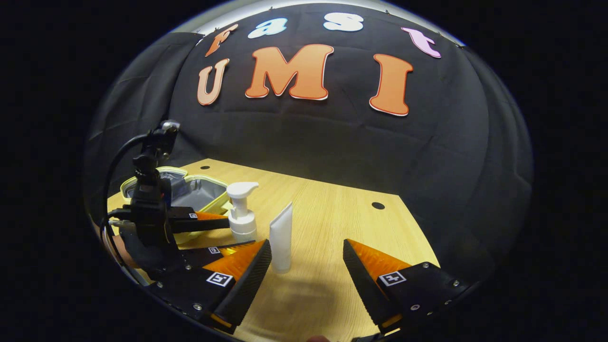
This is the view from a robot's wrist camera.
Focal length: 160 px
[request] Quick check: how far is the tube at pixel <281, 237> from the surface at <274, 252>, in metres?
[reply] 0.041 m
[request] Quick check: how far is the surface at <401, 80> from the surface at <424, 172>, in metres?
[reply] 0.454 m
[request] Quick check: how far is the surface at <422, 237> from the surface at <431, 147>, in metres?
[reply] 0.415 m
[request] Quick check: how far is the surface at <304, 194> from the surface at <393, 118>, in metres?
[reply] 0.482 m
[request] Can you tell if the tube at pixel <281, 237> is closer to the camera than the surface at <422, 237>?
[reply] yes
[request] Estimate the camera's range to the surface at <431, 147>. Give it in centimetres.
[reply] 47.5 cm
